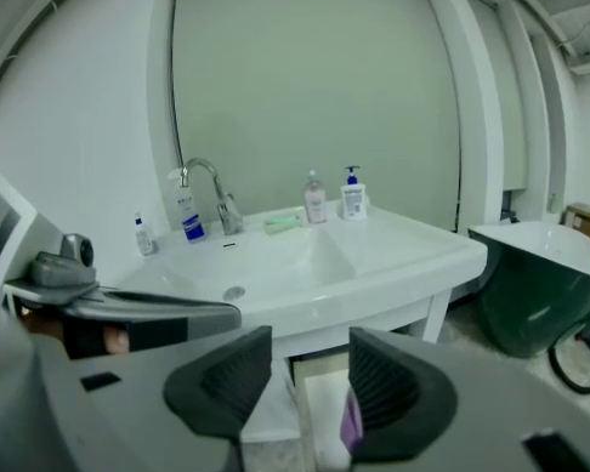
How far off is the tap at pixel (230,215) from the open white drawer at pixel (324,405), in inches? 21.8 inches.
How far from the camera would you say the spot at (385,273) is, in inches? 8.5 inches.
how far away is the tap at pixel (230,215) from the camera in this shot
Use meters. 0.560 meters.
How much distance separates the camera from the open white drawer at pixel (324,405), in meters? 0.284 meters.
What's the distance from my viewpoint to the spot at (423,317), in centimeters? 27.8 centimeters.
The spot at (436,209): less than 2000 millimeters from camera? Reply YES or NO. YES.
